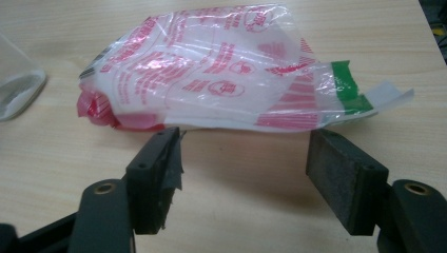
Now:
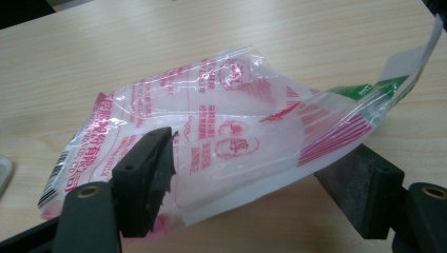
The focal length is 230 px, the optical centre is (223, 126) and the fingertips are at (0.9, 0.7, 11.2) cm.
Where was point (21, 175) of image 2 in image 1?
[53, 84]
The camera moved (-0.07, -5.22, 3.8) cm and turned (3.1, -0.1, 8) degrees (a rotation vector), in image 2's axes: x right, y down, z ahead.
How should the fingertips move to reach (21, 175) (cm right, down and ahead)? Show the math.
Match in image 1: (53, 84)
Lens distortion: small
Corrected for the turn = (53, 84) rotated by (-3.1, 0.1, -8) degrees = (51, 121)
Shift in y = 121 - 175 = -54 px
Pixels from centre = 121 - 126 = -5 px
Depth = (focal length * move down - pixels from centre * move ahead) / shift = (230 * (-5.22) - (-5) * 3.8) / (-54) = (-1200.6 - (-19)) / (-54) = -1181.6 / (-54) = 21.9 cm
Right of the camera ≈ -19.4 cm
Down from the camera ≈ 4.7 cm
From the fingertips = (right, down, depth) - fingertips = (-19.4, 4.7, 21.9) - (0.9, 0.7, 11.2) = (-20.3, 4.0, 10.7) cm
Is that point where the fingertips would close? no
